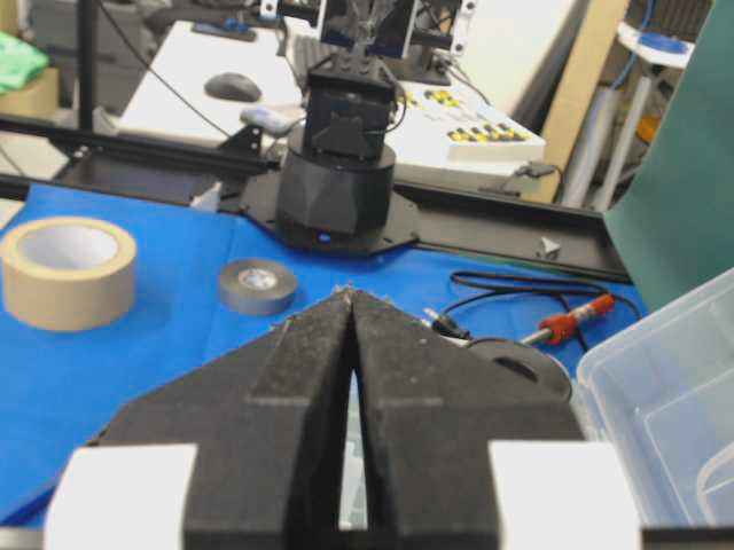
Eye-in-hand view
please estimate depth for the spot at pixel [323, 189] 0.76 meters
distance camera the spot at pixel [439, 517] 0.07 meters
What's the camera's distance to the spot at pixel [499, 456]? 0.08 meters
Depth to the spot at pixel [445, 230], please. 0.87 meters
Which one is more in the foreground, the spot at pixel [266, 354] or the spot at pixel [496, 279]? the spot at pixel [266, 354]
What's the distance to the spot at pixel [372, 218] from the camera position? 0.79 meters
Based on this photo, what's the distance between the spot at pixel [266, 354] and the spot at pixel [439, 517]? 0.05 meters
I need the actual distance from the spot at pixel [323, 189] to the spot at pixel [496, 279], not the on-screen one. 0.20 meters
